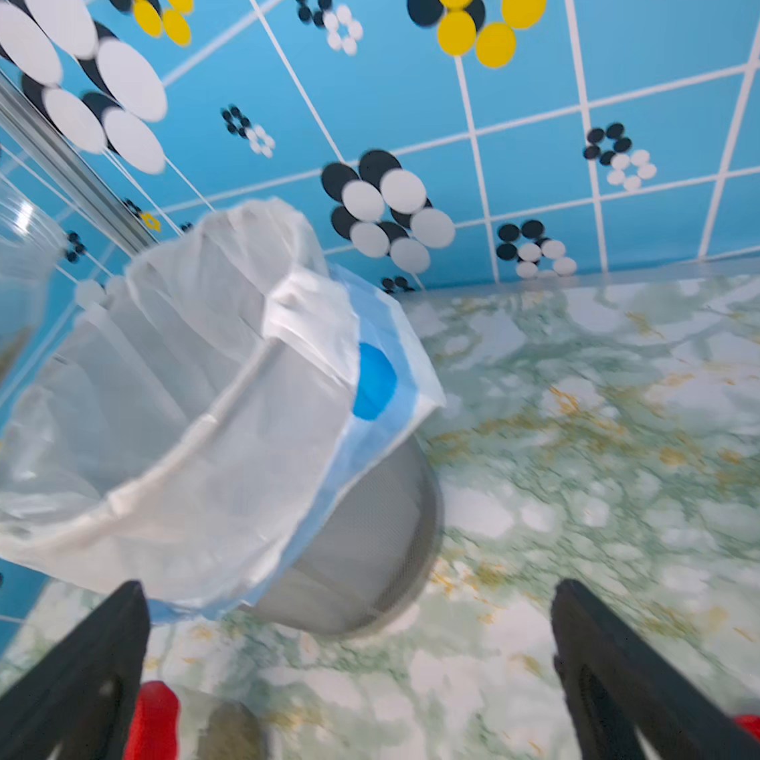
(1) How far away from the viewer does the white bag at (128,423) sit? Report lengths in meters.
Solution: approximately 0.362 meters
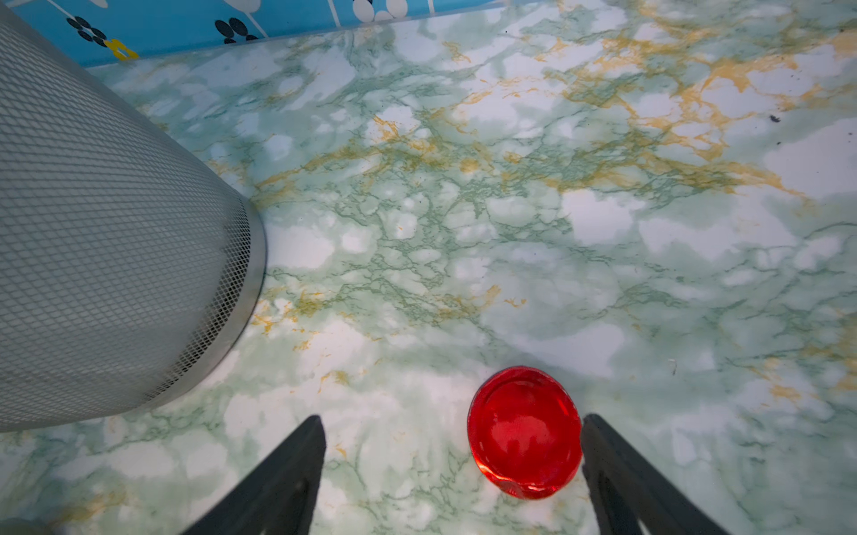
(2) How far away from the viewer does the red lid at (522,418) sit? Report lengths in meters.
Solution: approximately 0.164 meters
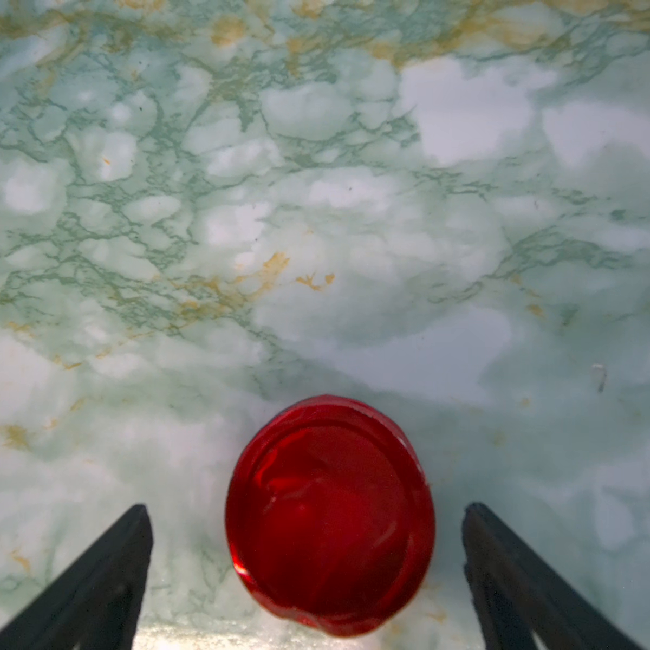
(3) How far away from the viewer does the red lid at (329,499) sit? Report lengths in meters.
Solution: approximately 0.097 meters
